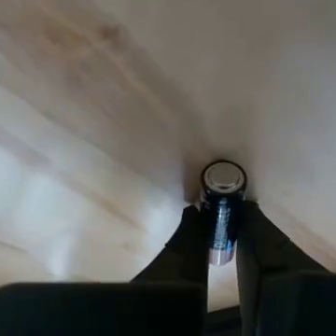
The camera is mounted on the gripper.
1. The dark battery near (221, 205) — depth? Reply in plain English.
I'd estimate 8.7 centimeters.
2. How much distance separates the camera from the spot at pixel (12, 119)? Reply in plain English.
The camera is 7.4 centimeters from the spot at pixel (12, 119).
3. I need to know if the spot at pixel (254, 319) is closer than 2.7 centimeters to the camera. Reply YES or NO.
NO
4. So how far away from us is the spot at pixel (224, 129) in this picture? Reply in plain English.
About 7.5 centimeters from the camera.
5. Distance, the spot at pixel (235, 293) to the dark battery near (221, 205)? Reply in plain English.
I get 2.4 centimeters.
6. Could you estimate how far the spot at pixel (55, 195) is from the camera? Reply in plain English.
Depth: 9.8 centimeters.
7. What's the camera's distance to the spot at pixel (235, 293)? Reply in plain English.
That's 7.2 centimeters.
